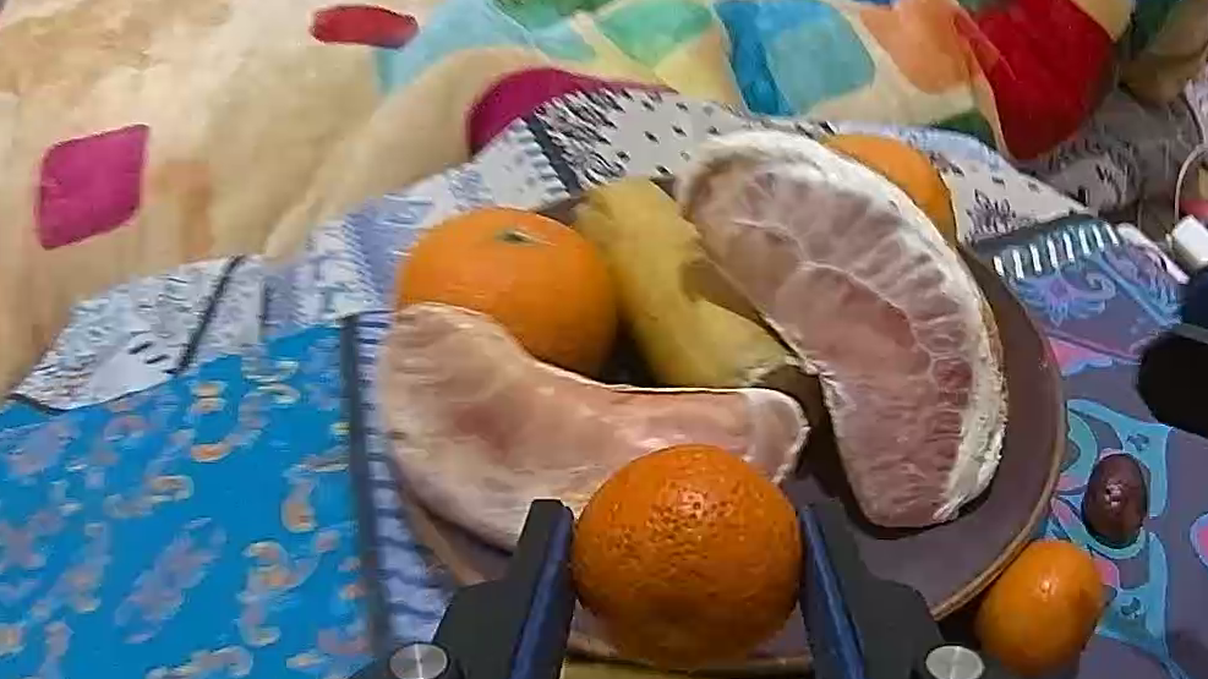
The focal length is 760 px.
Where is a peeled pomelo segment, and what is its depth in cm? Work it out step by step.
Location: (841, 263)
Endpoints: (760, 131), (976, 494)
Apparent size = sqrt((976 - 760)^2 + (494 - 131)^2) = 422 px
True size ≈ 10.7 cm
Depth = focal length * true size / apparent size = 760 * 10.7 / 422 = 19.3 cm
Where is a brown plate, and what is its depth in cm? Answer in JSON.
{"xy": [949, 560], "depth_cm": 16.5}
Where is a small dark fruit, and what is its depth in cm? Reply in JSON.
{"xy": [1119, 494], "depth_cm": 18.7}
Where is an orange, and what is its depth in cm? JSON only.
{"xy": [684, 545], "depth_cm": 10.4}
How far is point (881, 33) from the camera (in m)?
0.544
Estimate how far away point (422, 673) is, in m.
0.074
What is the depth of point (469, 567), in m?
0.157
